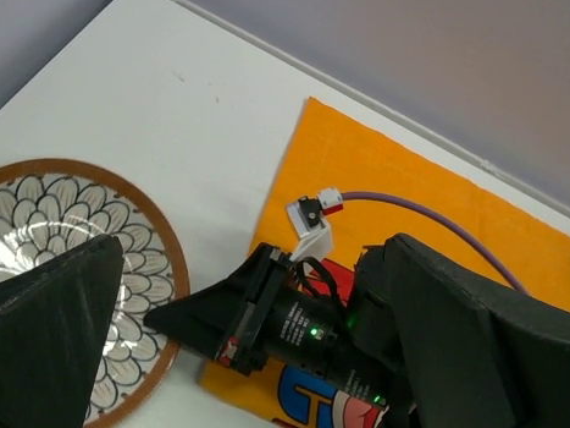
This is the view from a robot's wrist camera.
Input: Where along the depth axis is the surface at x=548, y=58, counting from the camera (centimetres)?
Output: Approx. 61.4 cm
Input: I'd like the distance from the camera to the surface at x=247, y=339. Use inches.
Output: Approx. 13.9 in
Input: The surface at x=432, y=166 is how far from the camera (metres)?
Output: Approx. 0.680 m
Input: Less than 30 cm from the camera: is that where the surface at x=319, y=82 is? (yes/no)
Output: No
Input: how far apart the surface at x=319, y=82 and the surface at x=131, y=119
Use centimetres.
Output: Approx. 28.9 cm
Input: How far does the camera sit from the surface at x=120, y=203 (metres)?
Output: Approx. 0.438 m
